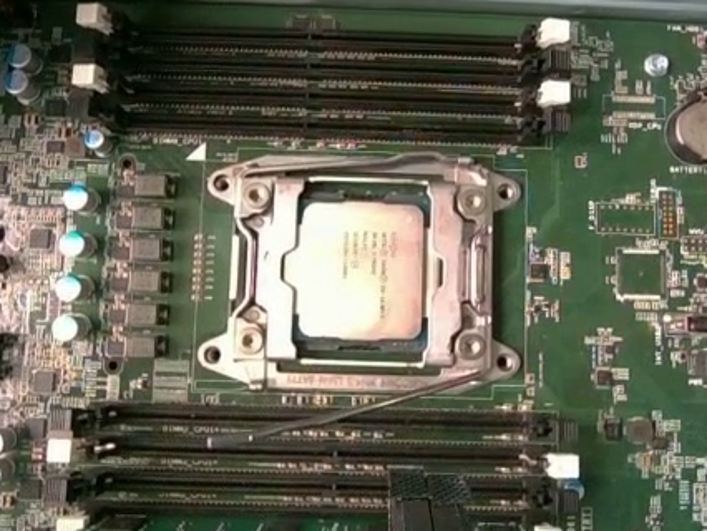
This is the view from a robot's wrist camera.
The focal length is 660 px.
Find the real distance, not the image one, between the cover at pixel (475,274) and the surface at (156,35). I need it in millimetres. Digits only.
132
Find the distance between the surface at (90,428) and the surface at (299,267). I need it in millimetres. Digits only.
79
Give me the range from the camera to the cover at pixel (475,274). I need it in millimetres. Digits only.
208
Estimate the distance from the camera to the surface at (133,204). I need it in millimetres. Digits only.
219
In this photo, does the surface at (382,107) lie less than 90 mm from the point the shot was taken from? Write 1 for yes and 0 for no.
0
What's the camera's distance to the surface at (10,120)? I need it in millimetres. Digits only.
223
